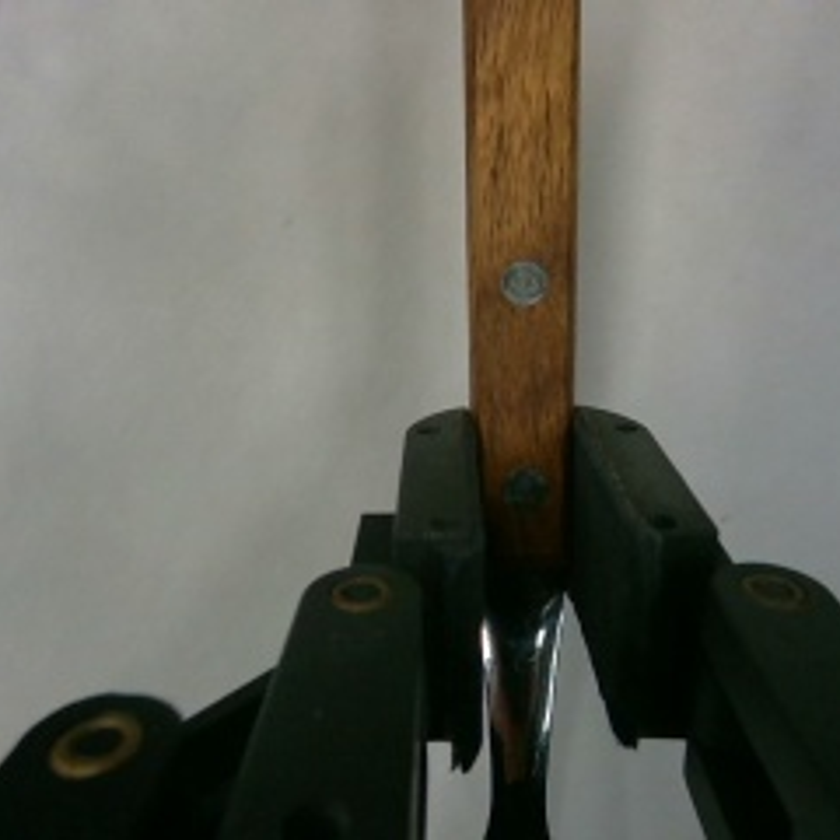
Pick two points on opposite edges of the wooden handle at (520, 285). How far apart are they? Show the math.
True span ≈ 1.1 cm
Opposite edges: (470, 285), (572, 285)
Apparent span = 572 − 470 = 102 px
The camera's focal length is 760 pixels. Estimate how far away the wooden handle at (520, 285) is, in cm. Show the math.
Distance from the camera = focal length × true span / apparent span = 760 × 1.1 / 102 = 8.2 cm
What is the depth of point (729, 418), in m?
0.138
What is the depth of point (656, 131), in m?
0.145
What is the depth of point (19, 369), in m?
0.144
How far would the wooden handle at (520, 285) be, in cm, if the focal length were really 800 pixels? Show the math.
Distance from the camera = focal length × true span / apparent span = 800 × 1.1 / 102 = 8.6 cm
